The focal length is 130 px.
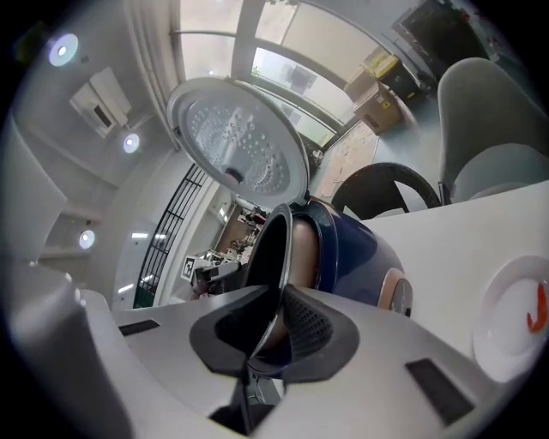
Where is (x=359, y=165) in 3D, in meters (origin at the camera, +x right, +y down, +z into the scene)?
(1.265, -0.901, 1.708)

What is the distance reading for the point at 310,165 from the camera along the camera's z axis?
11.545 feet

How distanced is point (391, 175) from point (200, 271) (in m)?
0.750

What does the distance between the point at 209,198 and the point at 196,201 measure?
517mm

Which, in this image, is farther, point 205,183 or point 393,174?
point 205,183

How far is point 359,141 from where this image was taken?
192.9cm

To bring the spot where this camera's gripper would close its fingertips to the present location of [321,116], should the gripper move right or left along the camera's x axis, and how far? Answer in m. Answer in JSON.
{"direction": "right", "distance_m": 1.064}

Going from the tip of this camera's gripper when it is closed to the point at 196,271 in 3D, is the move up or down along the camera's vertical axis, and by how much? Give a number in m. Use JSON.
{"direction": "down", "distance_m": 0.071}

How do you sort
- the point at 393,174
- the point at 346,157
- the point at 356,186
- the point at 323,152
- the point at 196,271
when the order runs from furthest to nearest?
the point at 323,152 > the point at 346,157 > the point at 356,186 > the point at 393,174 > the point at 196,271

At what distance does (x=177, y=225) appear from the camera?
14.524 ft

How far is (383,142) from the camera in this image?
1326mm

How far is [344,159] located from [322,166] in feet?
3.307

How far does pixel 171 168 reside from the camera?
453.7 cm

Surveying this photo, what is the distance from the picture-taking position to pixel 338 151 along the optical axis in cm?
265.6

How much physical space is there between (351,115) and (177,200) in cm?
635.0

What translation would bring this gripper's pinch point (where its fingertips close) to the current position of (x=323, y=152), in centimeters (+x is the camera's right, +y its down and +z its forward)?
(141.2, -222.4, 343.7)

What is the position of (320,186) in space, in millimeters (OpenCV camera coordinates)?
(975, -844, 2823)

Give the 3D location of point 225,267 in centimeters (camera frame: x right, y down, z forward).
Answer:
(-12.5, 10.7, 29.0)

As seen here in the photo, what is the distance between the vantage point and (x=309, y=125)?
2.938 meters

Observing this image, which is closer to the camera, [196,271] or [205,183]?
[196,271]

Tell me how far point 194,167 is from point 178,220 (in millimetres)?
2382

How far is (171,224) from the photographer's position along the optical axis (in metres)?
4.345

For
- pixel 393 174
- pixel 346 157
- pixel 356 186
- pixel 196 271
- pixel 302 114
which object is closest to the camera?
pixel 196 271

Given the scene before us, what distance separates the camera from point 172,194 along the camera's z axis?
4.474 m

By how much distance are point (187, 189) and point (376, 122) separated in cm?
618.0

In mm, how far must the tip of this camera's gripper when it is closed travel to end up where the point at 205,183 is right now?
5652

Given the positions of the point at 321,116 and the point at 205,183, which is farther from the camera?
the point at 205,183
